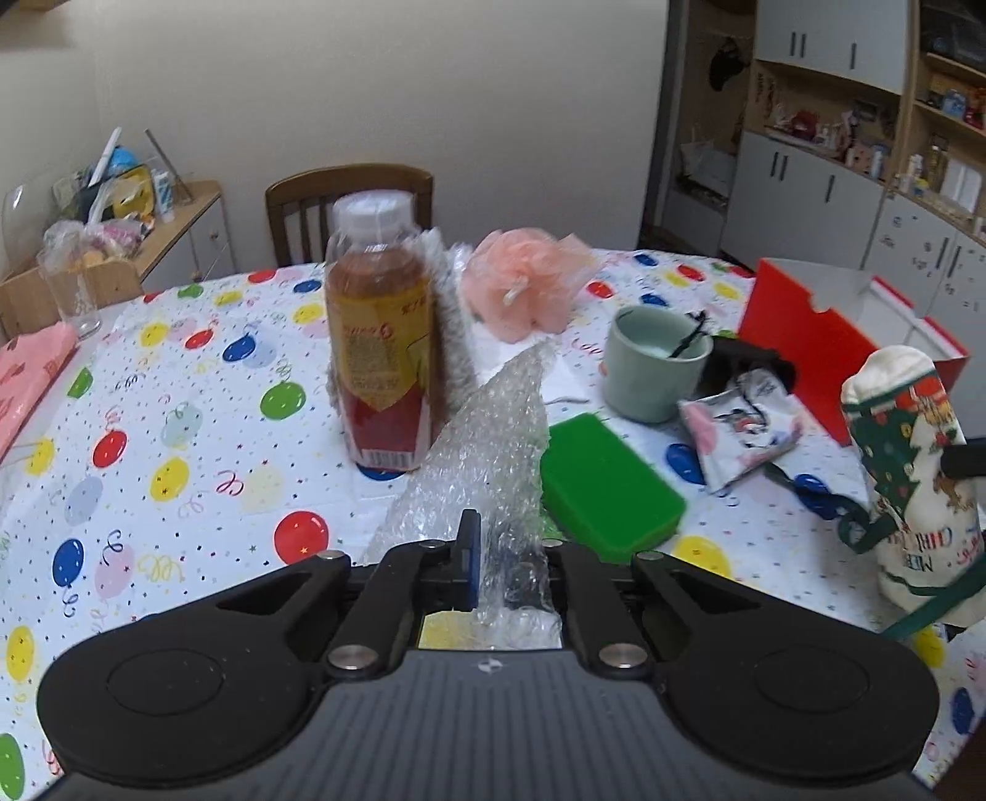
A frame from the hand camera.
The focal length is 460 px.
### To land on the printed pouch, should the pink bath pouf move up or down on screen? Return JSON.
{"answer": "down"}

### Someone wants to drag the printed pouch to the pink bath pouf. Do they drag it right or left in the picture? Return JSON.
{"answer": "left"}

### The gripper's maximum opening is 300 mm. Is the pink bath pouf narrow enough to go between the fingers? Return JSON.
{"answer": true}

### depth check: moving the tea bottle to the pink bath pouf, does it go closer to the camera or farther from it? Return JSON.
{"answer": "farther"}

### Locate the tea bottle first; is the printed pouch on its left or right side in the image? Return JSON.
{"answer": "right"}

